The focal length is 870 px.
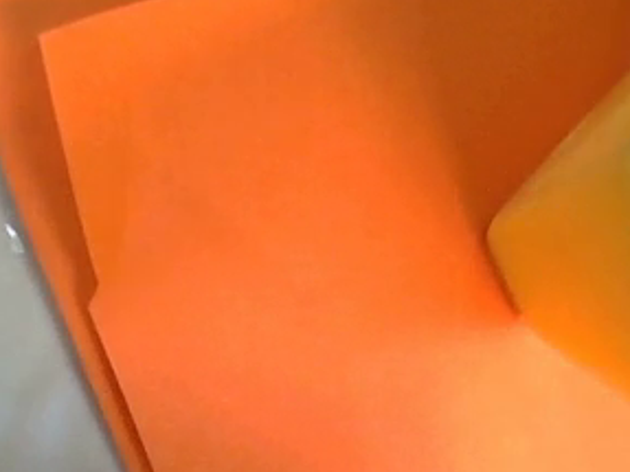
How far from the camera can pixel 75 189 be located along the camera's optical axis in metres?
0.078

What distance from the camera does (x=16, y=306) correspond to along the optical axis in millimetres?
75

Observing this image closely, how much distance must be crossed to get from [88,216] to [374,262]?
30 mm

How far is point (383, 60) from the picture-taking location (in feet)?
0.307

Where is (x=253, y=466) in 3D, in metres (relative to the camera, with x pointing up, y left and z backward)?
(-0.023, 0.006, -0.084)

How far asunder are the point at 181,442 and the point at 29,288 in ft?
0.063

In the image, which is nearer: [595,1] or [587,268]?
[587,268]

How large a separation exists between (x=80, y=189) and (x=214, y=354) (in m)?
0.019

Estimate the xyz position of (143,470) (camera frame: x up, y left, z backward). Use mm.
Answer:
(-22, 16, -79)

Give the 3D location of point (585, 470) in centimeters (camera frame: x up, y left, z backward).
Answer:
(-3.0, -3.4, -10.5)

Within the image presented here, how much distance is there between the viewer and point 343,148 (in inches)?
3.58

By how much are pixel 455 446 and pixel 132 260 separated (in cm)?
4.2

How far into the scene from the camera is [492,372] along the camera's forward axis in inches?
3.88

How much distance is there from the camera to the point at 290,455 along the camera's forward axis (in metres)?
0.086

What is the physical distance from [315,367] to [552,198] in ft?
0.096

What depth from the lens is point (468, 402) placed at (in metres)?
0.097

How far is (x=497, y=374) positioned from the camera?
0.099 meters

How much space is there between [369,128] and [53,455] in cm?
4.5

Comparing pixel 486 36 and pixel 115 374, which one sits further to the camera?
pixel 486 36

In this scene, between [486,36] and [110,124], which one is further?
[486,36]

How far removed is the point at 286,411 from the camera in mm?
86
